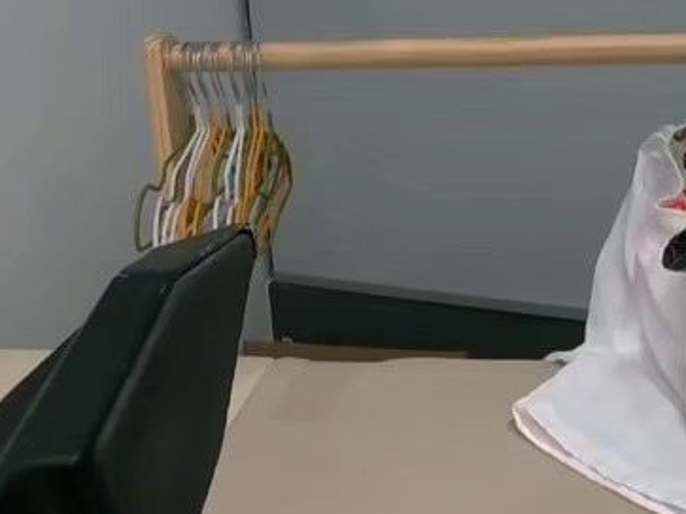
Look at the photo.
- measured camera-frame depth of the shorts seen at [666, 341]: 62.5 cm
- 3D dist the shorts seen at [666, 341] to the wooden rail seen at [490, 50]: 30.9 cm
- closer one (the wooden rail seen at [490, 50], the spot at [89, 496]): The spot at [89, 496]
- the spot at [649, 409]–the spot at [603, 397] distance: 3.9 cm
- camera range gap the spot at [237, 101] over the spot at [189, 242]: 67.0 cm
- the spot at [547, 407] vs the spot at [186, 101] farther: The spot at [186, 101]
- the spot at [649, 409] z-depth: 61.5 cm
